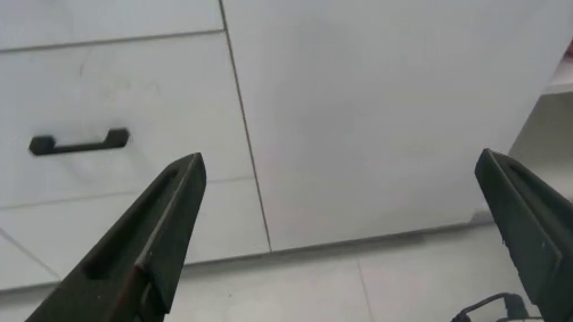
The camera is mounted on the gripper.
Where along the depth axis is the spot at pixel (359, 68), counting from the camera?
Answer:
411 millimetres
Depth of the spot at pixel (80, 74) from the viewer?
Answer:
379 millimetres
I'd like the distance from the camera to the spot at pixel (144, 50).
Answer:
367 millimetres
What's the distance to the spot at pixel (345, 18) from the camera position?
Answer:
365 millimetres
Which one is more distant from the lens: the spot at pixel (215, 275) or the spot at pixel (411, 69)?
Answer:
the spot at pixel (215, 275)
